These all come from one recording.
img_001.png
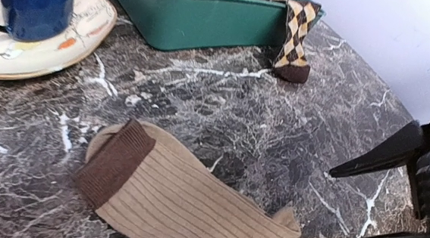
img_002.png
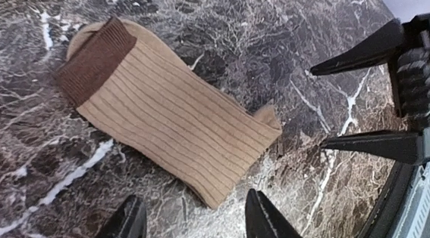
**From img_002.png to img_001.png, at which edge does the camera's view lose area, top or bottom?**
bottom

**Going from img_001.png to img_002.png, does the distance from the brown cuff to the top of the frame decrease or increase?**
decrease

